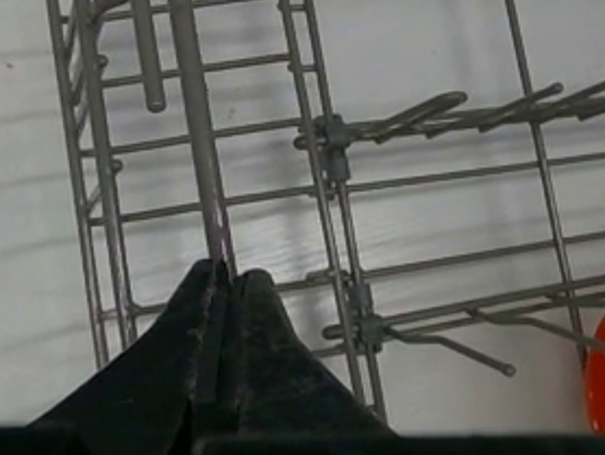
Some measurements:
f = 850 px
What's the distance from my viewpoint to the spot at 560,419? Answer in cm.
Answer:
That's 42.0 cm.
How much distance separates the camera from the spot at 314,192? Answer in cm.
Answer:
Close to 38.1 cm.
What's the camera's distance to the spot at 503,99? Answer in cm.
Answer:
That's 44.1 cm.
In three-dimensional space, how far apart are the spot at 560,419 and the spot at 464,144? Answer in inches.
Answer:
Looks like 5.6 in.
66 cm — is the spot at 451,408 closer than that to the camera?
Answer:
yes
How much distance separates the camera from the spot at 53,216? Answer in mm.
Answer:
It's roughly 373 mm from the lens.
